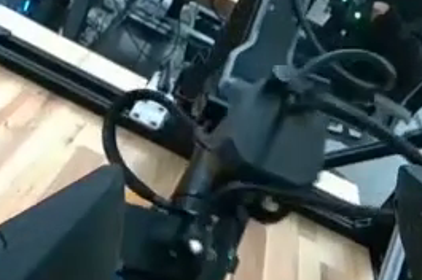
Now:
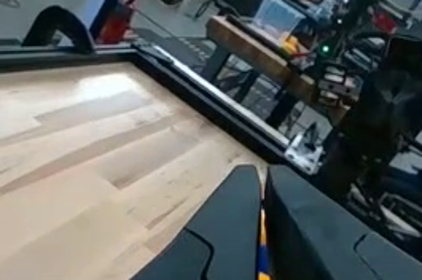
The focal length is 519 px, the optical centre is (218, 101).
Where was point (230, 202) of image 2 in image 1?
on the gripper
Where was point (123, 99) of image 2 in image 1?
out of view
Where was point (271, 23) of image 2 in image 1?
out of view
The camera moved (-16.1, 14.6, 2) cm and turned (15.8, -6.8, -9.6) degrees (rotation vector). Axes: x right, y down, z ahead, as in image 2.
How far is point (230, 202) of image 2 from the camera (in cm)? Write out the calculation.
Same point in image 1: it moves with the camera, so can't triangulate
Estimated depth ≈ 8.5 cm
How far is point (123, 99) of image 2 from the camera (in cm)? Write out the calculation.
Same point in image 1: out of view, so can't triangulate
Estimated depth ≈ 66.8 cm
